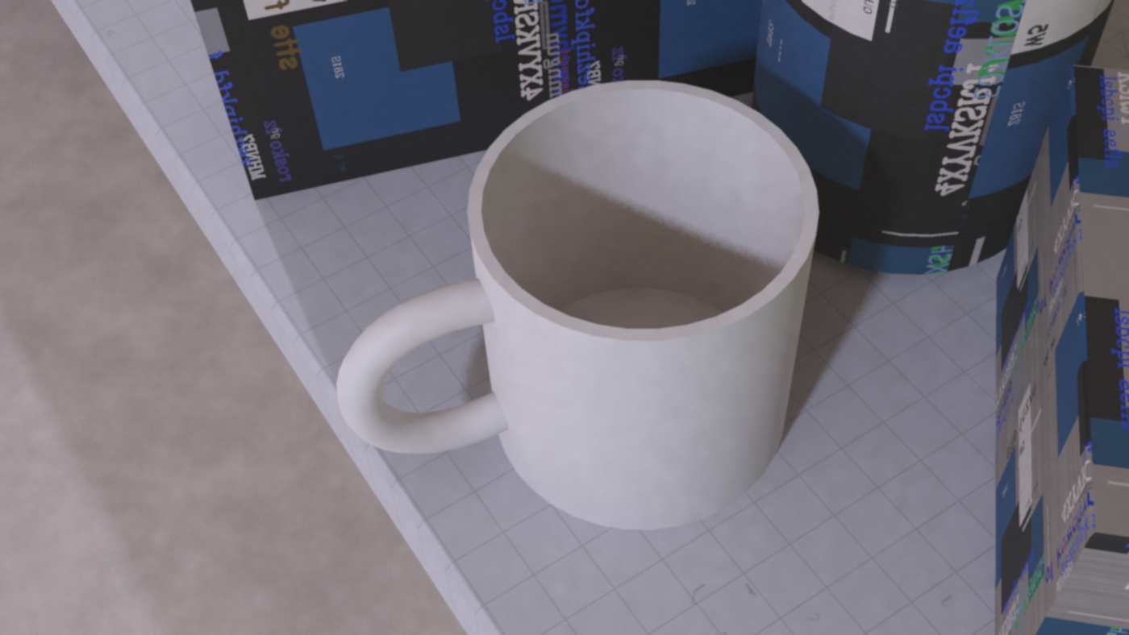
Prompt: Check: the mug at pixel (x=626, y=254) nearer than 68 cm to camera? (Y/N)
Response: Y

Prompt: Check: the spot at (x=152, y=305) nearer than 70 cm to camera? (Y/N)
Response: N

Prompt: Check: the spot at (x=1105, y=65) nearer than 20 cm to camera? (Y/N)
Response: N

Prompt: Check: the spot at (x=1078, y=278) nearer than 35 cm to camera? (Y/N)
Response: Y

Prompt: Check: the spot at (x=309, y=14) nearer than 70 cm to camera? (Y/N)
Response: Y

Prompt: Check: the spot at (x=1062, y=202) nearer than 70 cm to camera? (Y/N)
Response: Y

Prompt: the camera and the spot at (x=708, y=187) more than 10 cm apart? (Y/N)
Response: Y

